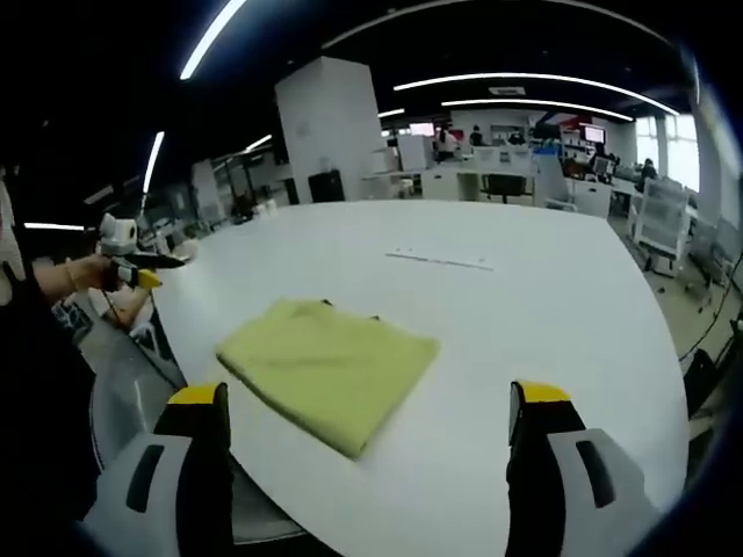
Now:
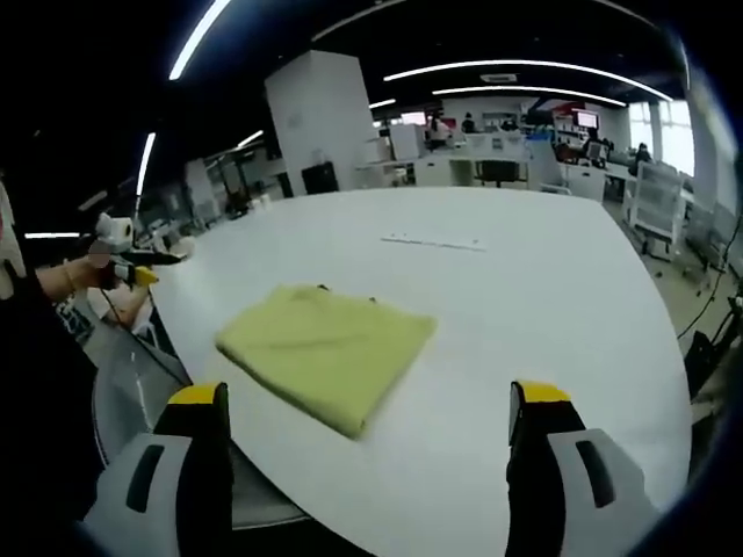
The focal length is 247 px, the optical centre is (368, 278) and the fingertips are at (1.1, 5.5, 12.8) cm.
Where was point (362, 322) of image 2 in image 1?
[365, 340]
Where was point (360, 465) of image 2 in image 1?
[360, 485]
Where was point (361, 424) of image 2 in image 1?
[362, 445]
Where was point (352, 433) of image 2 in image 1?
[352, 454]
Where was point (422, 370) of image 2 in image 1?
[424, 393]
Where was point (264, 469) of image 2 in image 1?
[263, 486]
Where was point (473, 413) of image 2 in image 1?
[474, 436]
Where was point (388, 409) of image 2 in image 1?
[390, 429]
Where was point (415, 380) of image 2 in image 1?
[417, 402]
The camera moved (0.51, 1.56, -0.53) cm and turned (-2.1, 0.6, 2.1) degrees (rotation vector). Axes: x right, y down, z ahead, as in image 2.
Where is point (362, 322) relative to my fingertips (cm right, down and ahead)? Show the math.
Same point in image 1: (365, 340)
Lens distortion: small
Corrected for the turn = (365, 340) rotated by (2.1, -0.6, -2.1) degrees = (365, 331)
Shift in y = 331 - 322 = 9 px, too small to triangulate
Depth: about 39.1 cm
Right of the camera = (x - centre x) * depth / focal length = (362 - 368) * 39.1 / 247 = -0.9 cm
Down from the camera = (y - centre y) * depth / focal length = (322 - 278) * 39.1 / 247 = 7.0 cm
Offset = (right, down, depth) - fingertips = (-0.9, 7.0, 39.1) - (1.1, 5.5, 12.8) = (-2.0, 1.5, 26.3) cm
Would closing now pinch that exact spot? no
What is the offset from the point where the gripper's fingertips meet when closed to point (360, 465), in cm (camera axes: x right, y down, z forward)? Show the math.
Same point in image 1: (360, 485)
Lens distortion: too large to triangulate
Depth: about 20.0 cm
Right of the camera: about -0.8 cm
Down from the camera: about 19.4 cm
Offset = (right, down, depth) - fingertips = (-0.8, 19.4, 20.0) - (1.1, 5.5, 12.8) = (-1.9, 13.9, 7.2) cm
Would closing now pinch that exact spot? no
